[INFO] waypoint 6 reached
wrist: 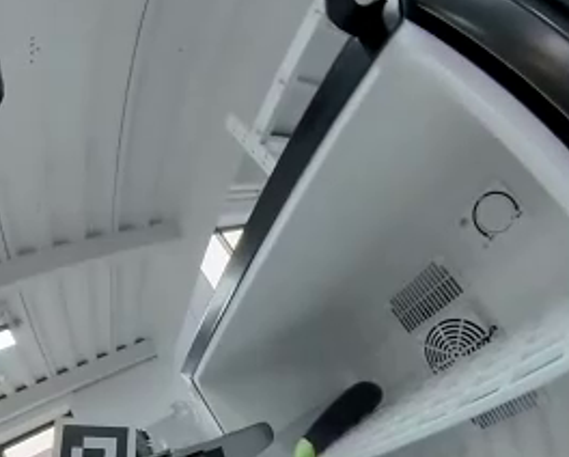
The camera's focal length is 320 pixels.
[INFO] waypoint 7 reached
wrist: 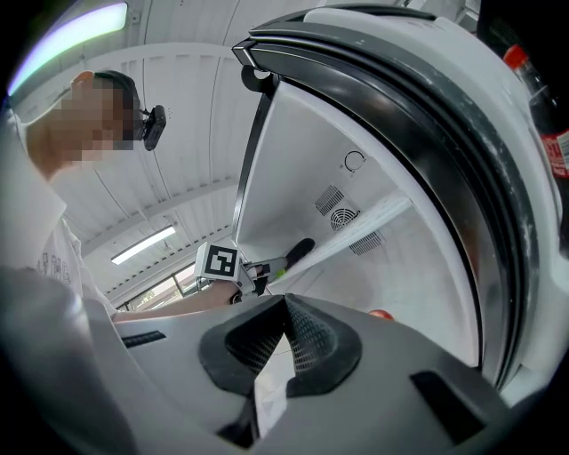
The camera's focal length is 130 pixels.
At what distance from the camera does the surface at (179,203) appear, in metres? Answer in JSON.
{"estimate_m": 1.79}
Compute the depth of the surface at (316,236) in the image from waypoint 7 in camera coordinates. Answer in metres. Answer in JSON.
{"estimate_m": 0.43}
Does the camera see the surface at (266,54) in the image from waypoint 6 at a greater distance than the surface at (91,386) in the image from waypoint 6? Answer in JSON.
{"estimate": false}
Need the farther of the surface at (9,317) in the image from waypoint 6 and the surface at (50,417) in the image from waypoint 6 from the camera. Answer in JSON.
{"estimate": "surface at (50,417) in the image from waypoint 6"}
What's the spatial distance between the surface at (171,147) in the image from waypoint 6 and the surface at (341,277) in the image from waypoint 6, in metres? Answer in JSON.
{"estimate_m": 2.08}
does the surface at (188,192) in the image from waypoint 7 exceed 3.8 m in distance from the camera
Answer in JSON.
{"estimate": false}
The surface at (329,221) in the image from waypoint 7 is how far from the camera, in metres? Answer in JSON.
{"estimate_m": 0.37}
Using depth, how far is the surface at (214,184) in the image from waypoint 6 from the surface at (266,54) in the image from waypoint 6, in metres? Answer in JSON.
{"estimate_m": 0.90}
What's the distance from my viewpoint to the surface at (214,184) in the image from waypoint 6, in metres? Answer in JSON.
{"estimate_m": 2.37}
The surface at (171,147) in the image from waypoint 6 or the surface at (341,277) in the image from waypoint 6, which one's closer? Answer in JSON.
{"estimate": "surface at (341,277) in the image from waypoint 6"}
